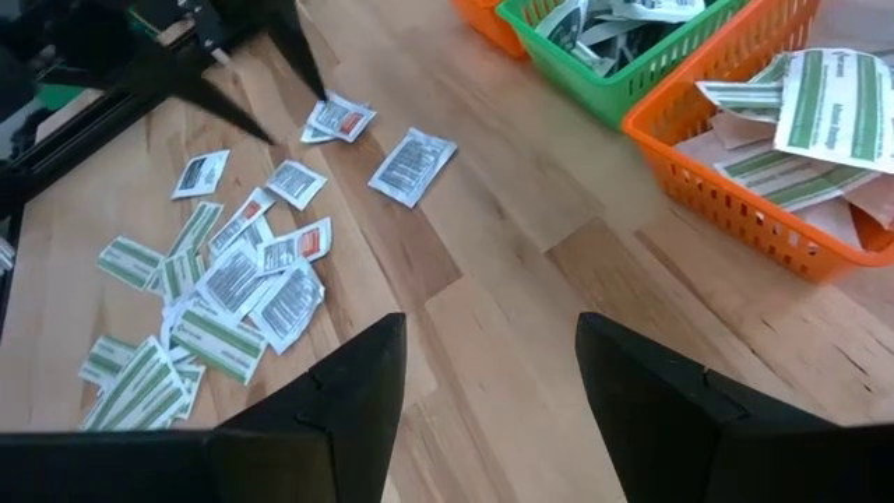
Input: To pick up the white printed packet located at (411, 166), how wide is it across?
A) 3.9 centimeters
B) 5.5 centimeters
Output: B)
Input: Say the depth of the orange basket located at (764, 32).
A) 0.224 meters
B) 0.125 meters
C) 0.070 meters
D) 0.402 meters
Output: A)
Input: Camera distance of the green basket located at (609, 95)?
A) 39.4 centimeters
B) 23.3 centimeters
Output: B)
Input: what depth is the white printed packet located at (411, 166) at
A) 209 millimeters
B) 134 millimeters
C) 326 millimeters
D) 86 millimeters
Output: C)
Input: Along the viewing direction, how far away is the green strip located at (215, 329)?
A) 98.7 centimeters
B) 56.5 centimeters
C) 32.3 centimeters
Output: C)
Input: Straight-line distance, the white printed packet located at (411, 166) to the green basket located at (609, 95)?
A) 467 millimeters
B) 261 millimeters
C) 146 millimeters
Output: C)
